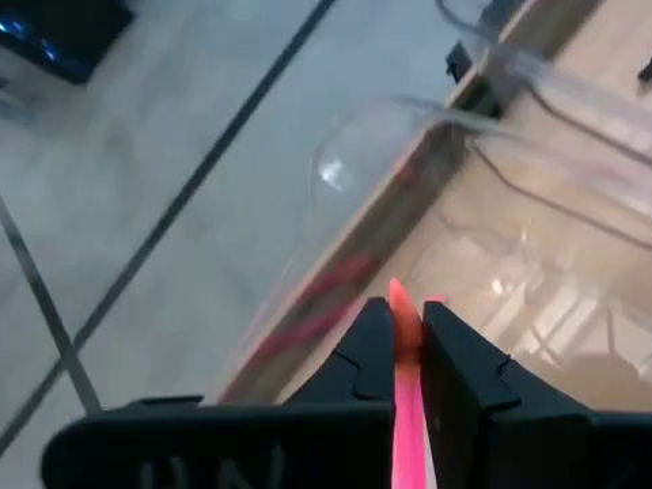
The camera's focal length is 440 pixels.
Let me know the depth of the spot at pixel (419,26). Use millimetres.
1533 millimetres
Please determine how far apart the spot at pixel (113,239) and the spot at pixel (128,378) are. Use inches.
26.8 inches
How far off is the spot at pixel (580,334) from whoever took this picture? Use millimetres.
194 millimetres
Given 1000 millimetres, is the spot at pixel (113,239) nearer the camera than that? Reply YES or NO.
NO
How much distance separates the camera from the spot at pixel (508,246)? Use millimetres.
223 millimetres
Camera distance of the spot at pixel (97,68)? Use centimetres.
271.3 centimetres
